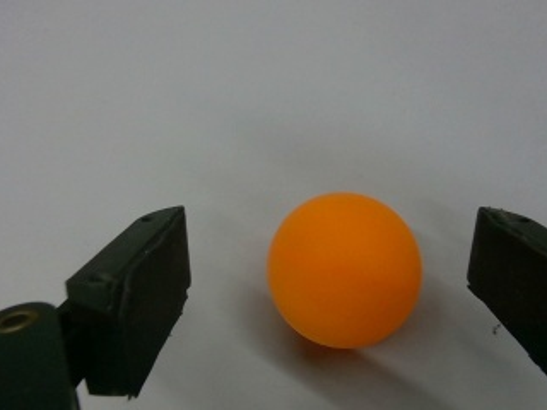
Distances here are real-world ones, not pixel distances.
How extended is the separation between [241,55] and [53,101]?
8.4 cm

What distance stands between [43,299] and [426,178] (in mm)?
136

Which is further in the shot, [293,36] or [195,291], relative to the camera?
[293,36]

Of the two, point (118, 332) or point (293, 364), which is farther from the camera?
point (293, 364)

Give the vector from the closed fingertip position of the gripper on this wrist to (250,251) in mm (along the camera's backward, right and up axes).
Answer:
(-14, -24, -9)

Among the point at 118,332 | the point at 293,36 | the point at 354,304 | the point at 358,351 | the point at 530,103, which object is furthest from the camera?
the point at 293,36

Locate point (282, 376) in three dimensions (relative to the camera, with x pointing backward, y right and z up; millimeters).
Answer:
(-107, 3, -50)

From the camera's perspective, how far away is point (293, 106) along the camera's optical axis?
15.0 centimetres

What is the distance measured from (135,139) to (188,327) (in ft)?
0.257

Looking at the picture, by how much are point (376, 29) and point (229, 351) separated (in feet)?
0.477

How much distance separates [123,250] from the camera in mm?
72

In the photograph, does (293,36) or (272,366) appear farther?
(293,36)

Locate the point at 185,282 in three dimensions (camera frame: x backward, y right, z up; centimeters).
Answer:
(-9.3, -2.1, -1.9)

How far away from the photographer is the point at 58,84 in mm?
170

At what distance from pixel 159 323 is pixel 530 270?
0.245 feet

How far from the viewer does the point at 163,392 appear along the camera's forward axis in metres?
0.110

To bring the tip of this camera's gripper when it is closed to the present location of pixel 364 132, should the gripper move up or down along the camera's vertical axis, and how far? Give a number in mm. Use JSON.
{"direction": "up", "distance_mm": 34}

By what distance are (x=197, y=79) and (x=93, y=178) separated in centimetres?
5.9

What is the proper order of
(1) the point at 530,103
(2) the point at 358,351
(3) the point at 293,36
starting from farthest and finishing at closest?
1. (3) the point at 293,36
2. (1) the point at 530,103
3. (2) the point at 358,351

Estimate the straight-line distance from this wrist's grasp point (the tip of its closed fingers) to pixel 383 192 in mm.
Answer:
30

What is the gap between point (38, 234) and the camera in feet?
0.453

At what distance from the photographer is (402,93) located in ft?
0.480

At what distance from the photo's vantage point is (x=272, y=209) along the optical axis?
0.430 ft

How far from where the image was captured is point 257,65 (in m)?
0.162

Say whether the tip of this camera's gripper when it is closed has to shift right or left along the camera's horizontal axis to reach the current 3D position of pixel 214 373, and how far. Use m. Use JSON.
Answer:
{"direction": "left", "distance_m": 0.034}

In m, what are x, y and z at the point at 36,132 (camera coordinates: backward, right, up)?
(-0.159, -0.097, 0.030)

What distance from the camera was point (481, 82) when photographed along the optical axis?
144 mm
